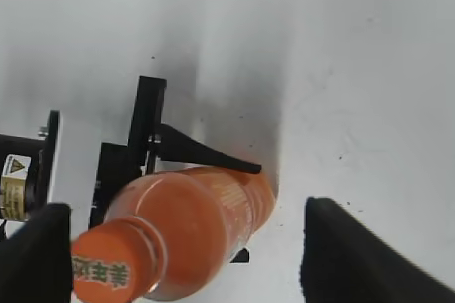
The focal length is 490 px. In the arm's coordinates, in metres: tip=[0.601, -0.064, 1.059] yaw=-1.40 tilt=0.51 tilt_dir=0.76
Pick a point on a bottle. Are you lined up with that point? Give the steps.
Bottle: pixel (201, 215)
Spot straight below the gripper: (286, 166)
Error right in the image ≈ -0.020 m
Error up in the image ≈ -0.009 m
Image right, in the arm's axes = (cos(yaw), sin(yaw)) = (cos(-1.40), sin(-1.40)) = (0.170, -0.985)
Image up, in the arm's axes = (-sin(yaw), cos(yaw)) = (0.985, 0.170)
Move = error right × image right + error up × image up = -0.020 × (0.170, -0.985) + (-0.009) × (0.985, 0.170) = (-0.012, 0.018) m
Goal = tip + move = (0.601, -0.064) + (-0.012, 0.018) = (0.589, -0.046) m
Distance to move = √((-0.012)² + 0.018²) = 0.022 m
Lined up (within 0.02 m)? 0.022 ≥ 0.02, so no
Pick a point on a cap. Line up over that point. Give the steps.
Cap: pixel (109, 268)
Spot straight below the gripper: (286, 166)
Error right in the image ≈ -0.039 m
Error up in the image ≈ -0.020 m
Image right, in the arm's axes = (cos(yaw), sin(yaw)) = (cos(-1.40), sin(-1.40)) = (0.170, -0.985)
Image up, in the arm's axes = (-sin(yaw), cos(yaw)) = (0.985, 0.170)
Move = error right × image right + error up × image up = -0.039 × (0.170, -0.985) + (-0.020) × (0.985, 0.170) = (-0.026, 0.035) m
Goal = tip + move = (0.601, -0.064) + (-0.026, 0.035) = (0.575, -0.029) m
Distance to move = √((-0.026)² + 0.035²) = 0.044 m
Lined up before the move (within 0.02 m)? 0.044 ≥ 0.02, so no
